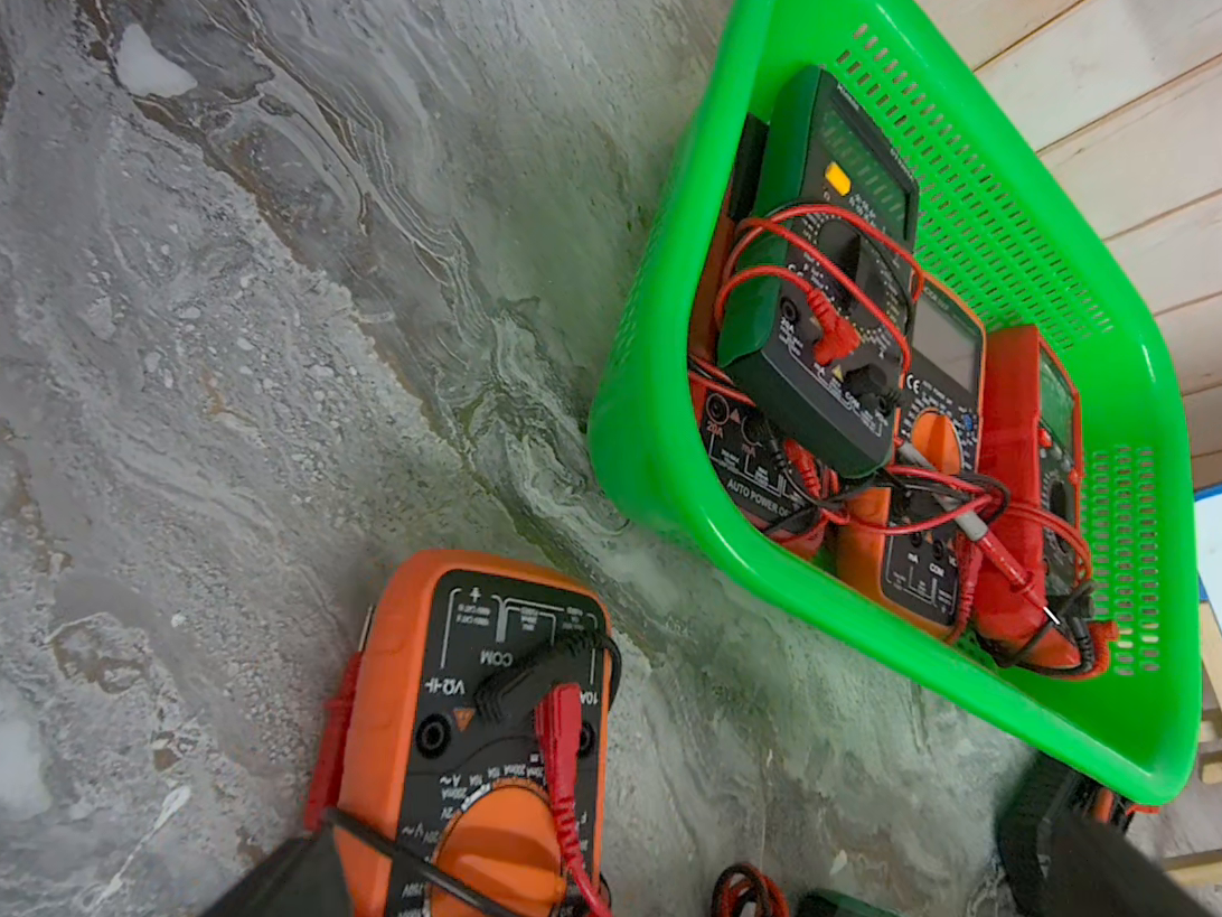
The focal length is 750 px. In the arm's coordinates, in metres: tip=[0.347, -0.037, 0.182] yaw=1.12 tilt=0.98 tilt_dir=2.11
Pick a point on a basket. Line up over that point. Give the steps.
Basket: at (661, 465)
Going straight down, the gripper lands at: (376, 770)
Gap right in the image ≈ 0.051 m
Gap up in the image ≈ 0.073 m
Image right, in the arm's axes = (cos(yaw), sin(yaw)) = (cos(1.12), sin(1.12)) = (0.436, 0.900)
Image up, in the arm's axes = (-sin(yaw), cos(yaw)) = (-0.900, 0.436)
Move = gap right × image right + gap up × image up = 0.051 × (0.436, 0.900) + 0.073 × (-0.900, 0.436) = (-0.043, 0.078) m
New position = tip + move = (0.347, -0.037) + (-0.043, 0.078) = (0.304, 0.041) m
Length of the move = √((-0.043)² + 0.078²) = 0.089 m
Lined up to begin with (within 0.02 m)? 0.089 ≥ 0.02, so no
